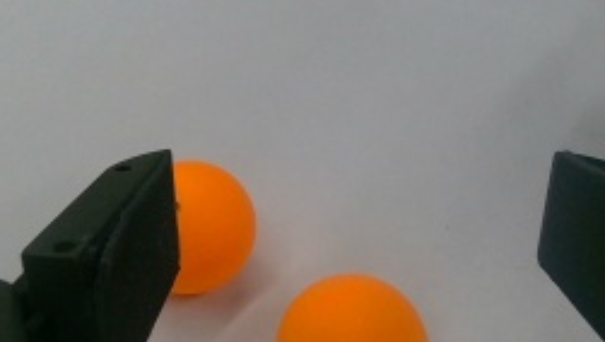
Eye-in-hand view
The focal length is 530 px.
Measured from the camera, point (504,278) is 18.3 centimeters away.
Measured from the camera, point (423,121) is 23.6 centimeters away.
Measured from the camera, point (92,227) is 7.2 centimeters away.
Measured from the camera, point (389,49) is 27.2 centimeters away.
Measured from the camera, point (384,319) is 12.7 centimeters away.
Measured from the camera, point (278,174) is 20.5 centimeters away.
